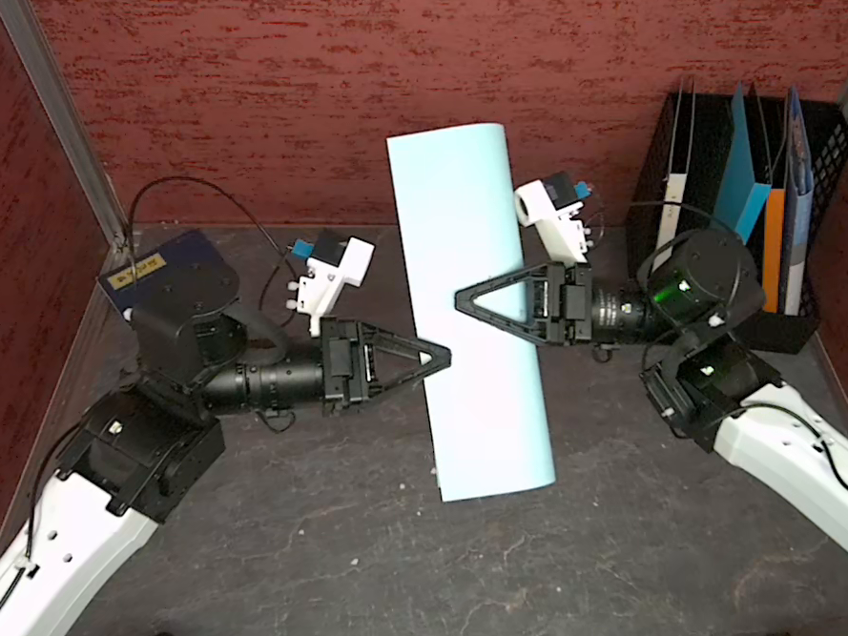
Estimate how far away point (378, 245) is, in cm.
56.8
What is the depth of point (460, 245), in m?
0.565
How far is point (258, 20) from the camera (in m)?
0.957
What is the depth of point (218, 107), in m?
1.072
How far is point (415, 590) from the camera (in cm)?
84.4
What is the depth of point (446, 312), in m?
0.554
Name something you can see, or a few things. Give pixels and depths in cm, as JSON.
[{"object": "dark blue box", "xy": [183, 279], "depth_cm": 46.8}, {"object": "orange book", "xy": [777, 198], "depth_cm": 88.5}, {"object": "blue patterned book", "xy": [797, 174], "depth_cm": 92.4}]
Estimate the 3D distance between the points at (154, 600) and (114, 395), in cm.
46.7
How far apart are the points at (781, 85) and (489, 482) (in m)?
0.835
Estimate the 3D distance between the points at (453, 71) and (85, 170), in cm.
61.6
